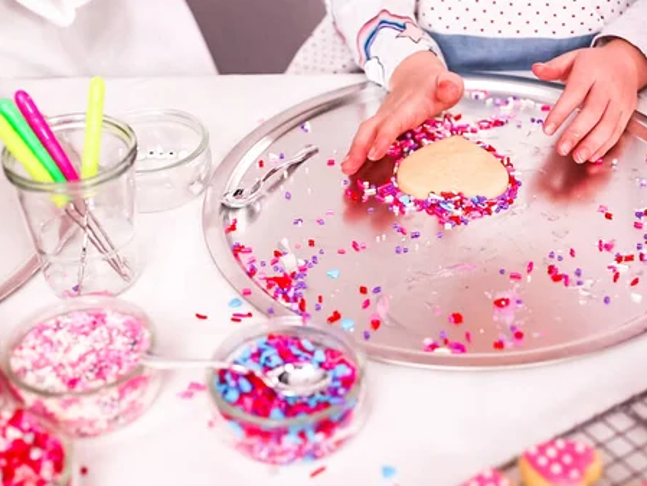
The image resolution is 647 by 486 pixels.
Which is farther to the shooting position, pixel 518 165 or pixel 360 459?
pixel 518 165

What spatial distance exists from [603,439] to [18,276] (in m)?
0.52

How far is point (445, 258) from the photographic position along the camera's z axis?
2.56 ft

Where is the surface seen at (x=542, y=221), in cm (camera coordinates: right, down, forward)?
(21, -2, 82)

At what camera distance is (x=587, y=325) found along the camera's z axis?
0.70 meters

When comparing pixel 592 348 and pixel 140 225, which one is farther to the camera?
pixel 140 225

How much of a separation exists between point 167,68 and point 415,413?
0.76 metres

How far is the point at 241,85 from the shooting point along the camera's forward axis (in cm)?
108

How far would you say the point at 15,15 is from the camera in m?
1.15

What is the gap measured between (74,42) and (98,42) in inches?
1.4

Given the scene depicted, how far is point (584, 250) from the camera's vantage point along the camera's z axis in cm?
78

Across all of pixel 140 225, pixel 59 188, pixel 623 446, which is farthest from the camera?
pixel 140 225

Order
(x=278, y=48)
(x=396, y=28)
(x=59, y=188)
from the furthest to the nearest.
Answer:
(x=278, y=48), (x=396, y=28), (x=59, y=188)

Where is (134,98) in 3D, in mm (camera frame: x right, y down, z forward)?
(-232, -177, 1055)

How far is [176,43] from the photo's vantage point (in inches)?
48.0

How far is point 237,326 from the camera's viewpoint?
724 millimetres

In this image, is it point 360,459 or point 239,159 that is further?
point 239,159

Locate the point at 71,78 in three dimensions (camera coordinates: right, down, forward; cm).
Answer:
(-32, -21, 110)

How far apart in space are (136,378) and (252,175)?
13.5 inches

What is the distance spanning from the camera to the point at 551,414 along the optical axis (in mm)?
632

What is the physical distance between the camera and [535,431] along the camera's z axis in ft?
2.03

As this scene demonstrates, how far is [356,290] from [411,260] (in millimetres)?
64

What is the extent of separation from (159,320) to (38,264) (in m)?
0.15
